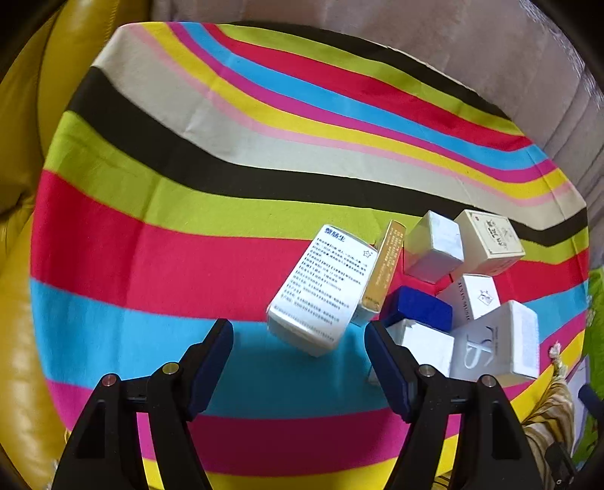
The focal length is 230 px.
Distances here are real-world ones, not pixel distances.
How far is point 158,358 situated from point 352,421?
0.130 m

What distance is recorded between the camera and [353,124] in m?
0.302

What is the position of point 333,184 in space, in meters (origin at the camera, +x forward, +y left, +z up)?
(0.220, -0.035, 0.075)

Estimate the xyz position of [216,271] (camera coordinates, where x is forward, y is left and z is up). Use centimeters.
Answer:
(15.7, 5.7, -0.8)

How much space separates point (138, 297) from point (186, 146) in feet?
0.442

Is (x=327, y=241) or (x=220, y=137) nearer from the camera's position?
(x=327, y=241)

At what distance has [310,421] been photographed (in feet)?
0.383

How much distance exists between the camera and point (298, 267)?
12.3 centimetres

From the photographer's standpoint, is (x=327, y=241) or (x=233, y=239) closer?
(x=327, y=241)

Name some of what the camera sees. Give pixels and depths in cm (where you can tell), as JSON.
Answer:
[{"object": "printed white box", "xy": [321, 290], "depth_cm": 11.8}, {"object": "tall white box", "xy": [498, 343]}, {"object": "thin gold box", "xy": [383, 271], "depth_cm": 14.1}, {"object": "blue-topped box", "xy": [421, 307], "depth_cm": 13.4}, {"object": "striped cloth", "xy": [151, 264], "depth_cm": 14.3}]

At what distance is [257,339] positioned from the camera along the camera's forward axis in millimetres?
139

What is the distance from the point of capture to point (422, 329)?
12.1 cm

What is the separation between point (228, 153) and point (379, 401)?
0.819 ft

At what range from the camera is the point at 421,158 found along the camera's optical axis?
0.292 m

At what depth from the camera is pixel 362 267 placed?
0.128 m

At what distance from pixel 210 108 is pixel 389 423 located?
0.315 meters

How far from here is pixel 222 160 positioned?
0.663ft

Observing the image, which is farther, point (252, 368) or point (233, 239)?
point (233, 239)
